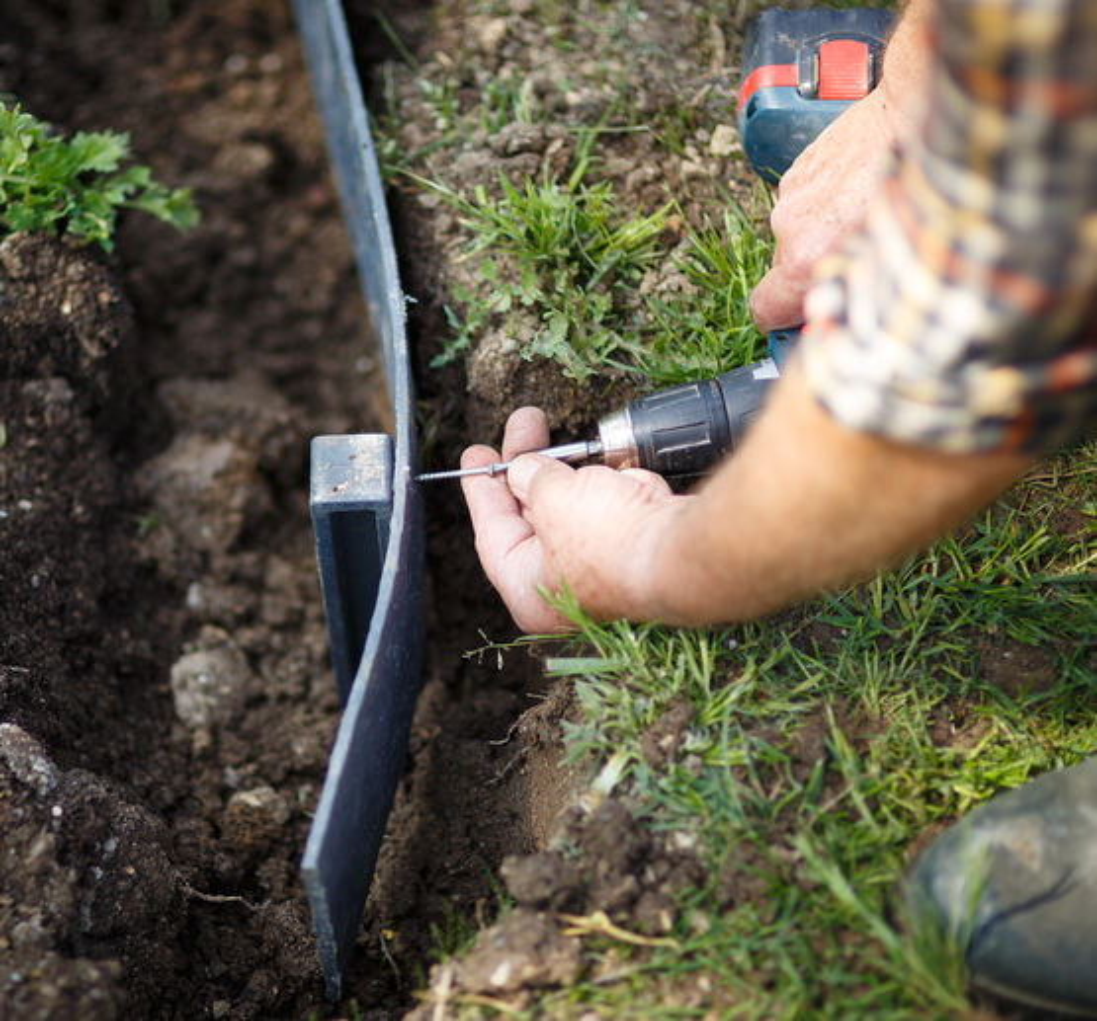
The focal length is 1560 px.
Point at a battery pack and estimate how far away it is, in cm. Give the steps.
Location: (805, 78)
Endpoints: (746, 153), (858, 8)
Apparent size = √((858 − 746)² + (153 − 8)²) = 183 px
Actual size ≈ 9.8 cm
Depth = focal length × actual size ÷ apparent size = 1560 × 9.8 ÷ 183 = 83.5 cm
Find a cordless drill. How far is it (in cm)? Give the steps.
Location: (773, 139)
Endpoints: (647, 467), (848, 8)
Apparent size = √((848 − 647)² + (467 − 8)²) = 501 px
Actual size ≈ 26.5 cm
Depth = focal length × actual size ÷ apparent size = 1560 × 26.5 ÷ 501 = 82.5 cm
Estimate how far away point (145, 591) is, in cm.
89.6
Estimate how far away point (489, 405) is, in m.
0.832
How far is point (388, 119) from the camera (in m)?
0.923
